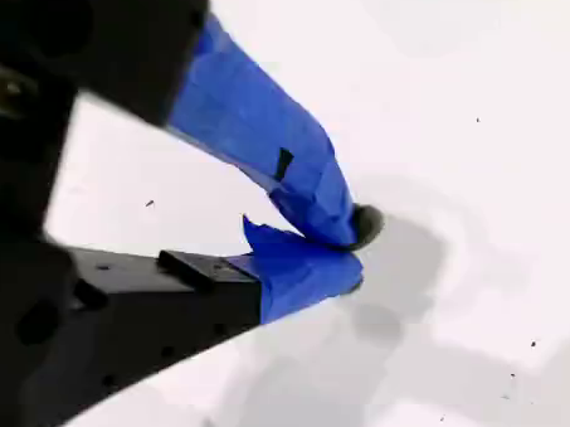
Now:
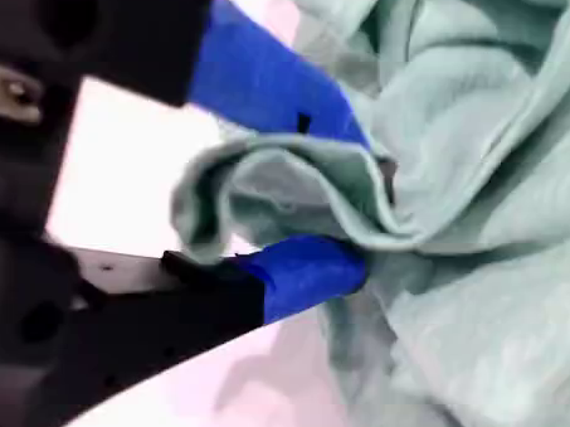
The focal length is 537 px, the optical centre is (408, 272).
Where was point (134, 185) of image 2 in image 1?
out of view
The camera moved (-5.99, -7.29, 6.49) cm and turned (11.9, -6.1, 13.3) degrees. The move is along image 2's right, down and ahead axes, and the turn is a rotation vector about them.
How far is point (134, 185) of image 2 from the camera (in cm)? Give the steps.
Match in image 1: out of view, so can't triangulate
Depth by eye ~ 26.5 cm
